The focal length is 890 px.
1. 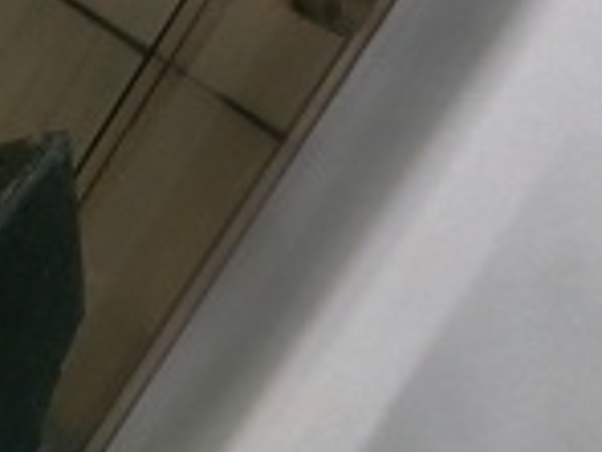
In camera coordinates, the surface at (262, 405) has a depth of 0.15 m.
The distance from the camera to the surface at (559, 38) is 0.14 m.
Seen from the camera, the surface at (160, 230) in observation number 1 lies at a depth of 0.15 m.
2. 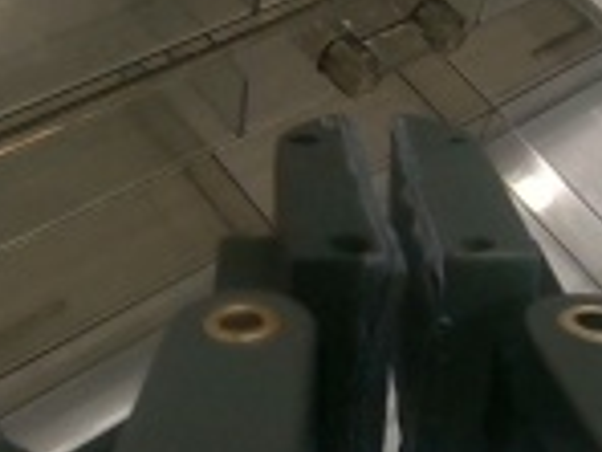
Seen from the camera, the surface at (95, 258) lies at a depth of 0.21 m.
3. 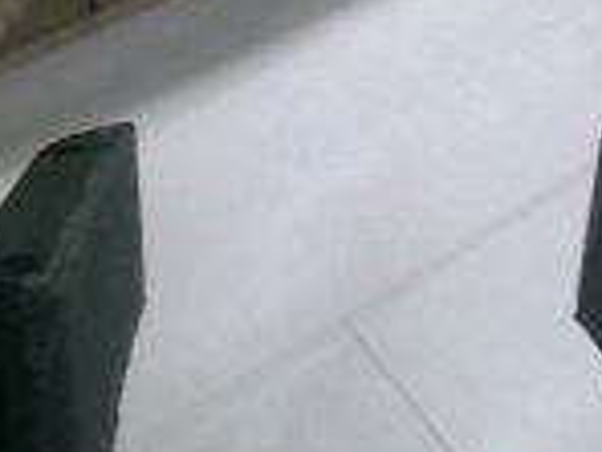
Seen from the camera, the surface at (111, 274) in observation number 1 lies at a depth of 0.15 m.
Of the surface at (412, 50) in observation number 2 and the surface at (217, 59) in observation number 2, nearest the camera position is the surface at (217, 59) in observation number 2.
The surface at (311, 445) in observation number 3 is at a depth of 0.15 m.
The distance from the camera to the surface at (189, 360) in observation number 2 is 0.07 m.
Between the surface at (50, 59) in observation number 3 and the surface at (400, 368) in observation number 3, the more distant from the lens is the surface at (50, 59) in observation number 3.
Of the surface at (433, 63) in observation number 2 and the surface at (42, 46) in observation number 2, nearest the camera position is the surface at (42, 46) in observation number 2.
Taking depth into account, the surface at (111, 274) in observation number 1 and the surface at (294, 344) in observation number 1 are 0.03 m apart.
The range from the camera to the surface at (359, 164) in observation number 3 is 0.18 m.
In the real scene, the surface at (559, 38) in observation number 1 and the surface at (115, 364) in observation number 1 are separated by 0.09 m, point to point.
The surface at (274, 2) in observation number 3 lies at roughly 0.20 m from the camera.
